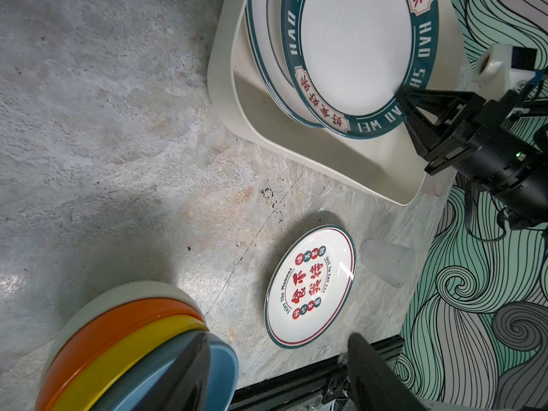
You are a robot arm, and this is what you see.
Input: Distance to the point at x=499, y=120 exceeds distance to the point at x=28, y=169 by how much? [inches]
Output: 1.9 inches
Input: For this photo, is the point at x=443, y=350 or the point at x=208, y=300 closer to the camera?
Output: the point at x=208, y=300
Input: Which would the camera see as farther away: the point at x=203, y=127 or the point at x=52, y=43?
Output: the point at x=203, y=127
Input: how far away is the point at x=117, y=142 from the camera in this shot
[inches]
Output: 7.8 inches
